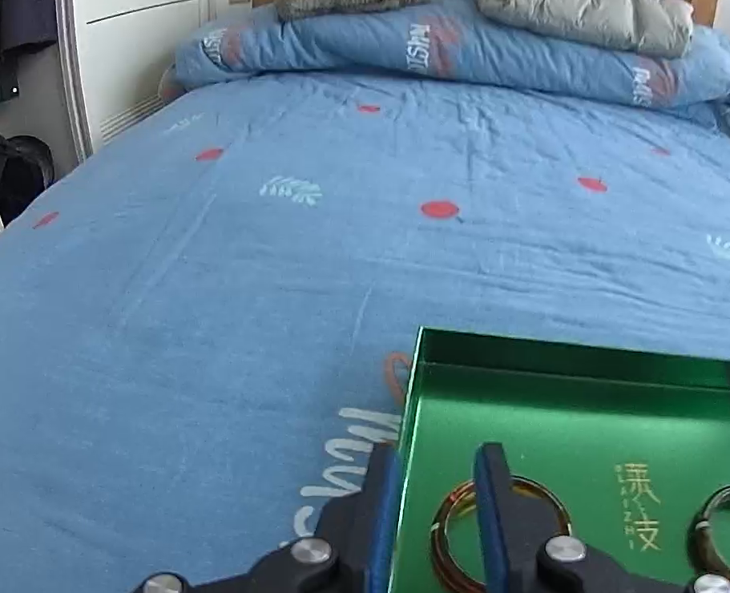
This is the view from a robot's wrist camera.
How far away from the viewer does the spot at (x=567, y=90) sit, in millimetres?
about 1021 mm
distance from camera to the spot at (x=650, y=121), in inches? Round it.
about 37 in
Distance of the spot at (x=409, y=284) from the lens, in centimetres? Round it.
about 42 cm
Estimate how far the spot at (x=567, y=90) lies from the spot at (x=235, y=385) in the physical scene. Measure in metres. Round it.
about 1.04 m
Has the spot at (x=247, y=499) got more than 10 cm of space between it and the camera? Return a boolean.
true
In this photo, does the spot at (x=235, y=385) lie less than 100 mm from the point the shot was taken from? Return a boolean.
false
